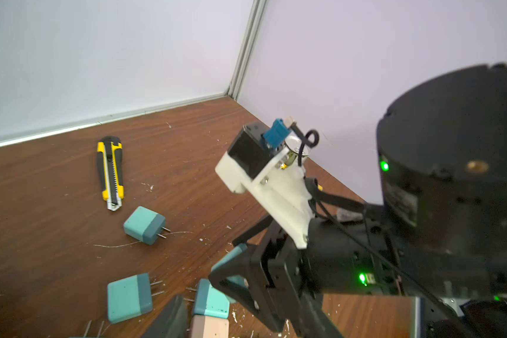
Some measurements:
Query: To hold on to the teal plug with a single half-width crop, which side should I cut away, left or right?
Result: Right
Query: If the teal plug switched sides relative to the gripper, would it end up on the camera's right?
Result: Yes
